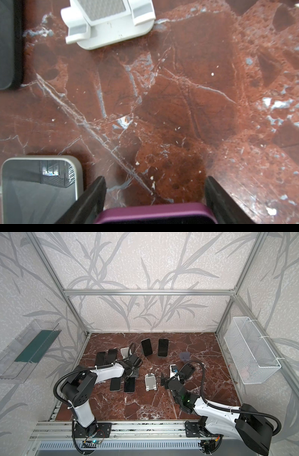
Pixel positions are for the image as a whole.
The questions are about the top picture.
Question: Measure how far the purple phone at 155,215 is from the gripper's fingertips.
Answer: approximately 0.025 m

